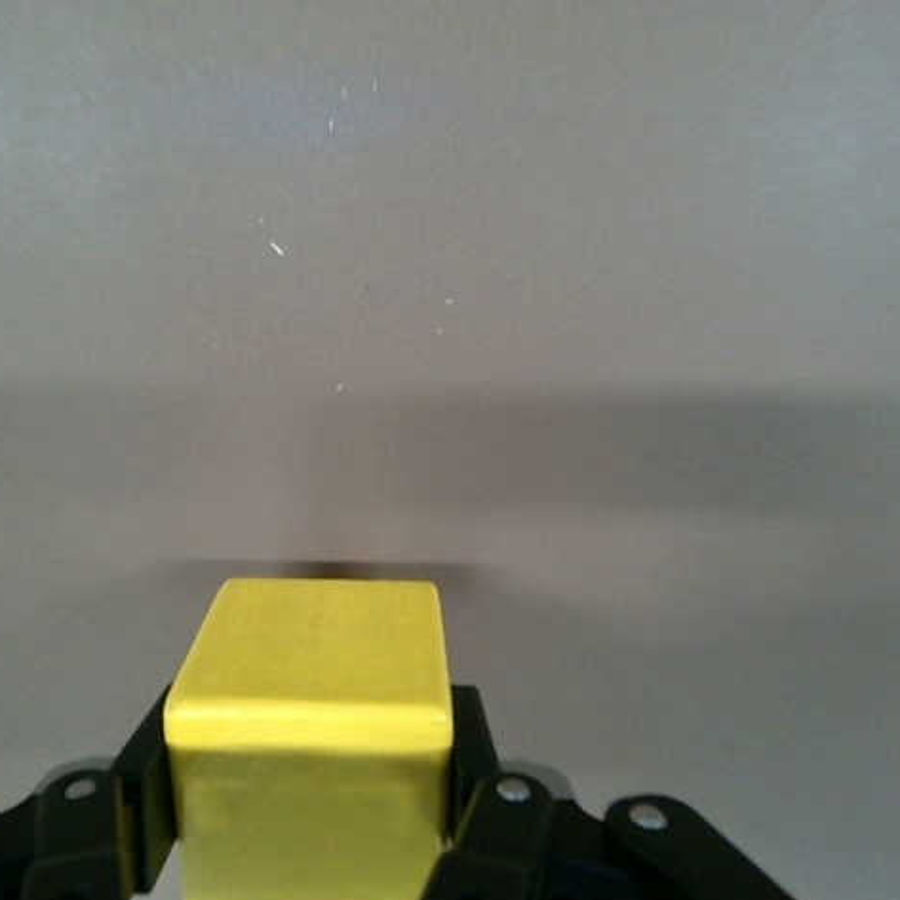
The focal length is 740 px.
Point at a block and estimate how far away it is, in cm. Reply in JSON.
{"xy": [309, 733], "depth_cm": 12.6}
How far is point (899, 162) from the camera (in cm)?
16.8
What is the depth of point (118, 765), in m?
0.123
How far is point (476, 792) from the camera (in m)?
0.114
